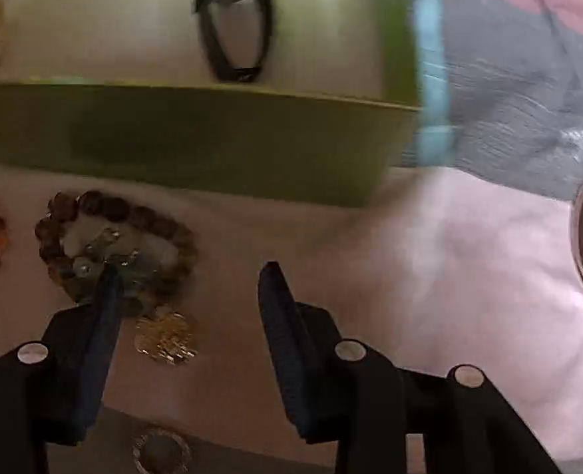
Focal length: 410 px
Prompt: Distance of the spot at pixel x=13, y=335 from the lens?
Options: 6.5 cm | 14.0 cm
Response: 14.0 cm

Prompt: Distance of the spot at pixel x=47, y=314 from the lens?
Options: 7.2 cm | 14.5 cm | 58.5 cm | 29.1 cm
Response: 14.5 cm

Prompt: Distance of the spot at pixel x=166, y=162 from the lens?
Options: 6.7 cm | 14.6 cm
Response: 14.6 cm

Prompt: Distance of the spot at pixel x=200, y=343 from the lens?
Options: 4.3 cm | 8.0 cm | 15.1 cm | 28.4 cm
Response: 15.1 cm

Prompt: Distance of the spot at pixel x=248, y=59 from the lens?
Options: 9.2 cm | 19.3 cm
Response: 19.3 cm

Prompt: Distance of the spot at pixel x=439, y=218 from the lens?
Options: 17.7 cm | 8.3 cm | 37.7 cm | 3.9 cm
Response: 17.7 cm

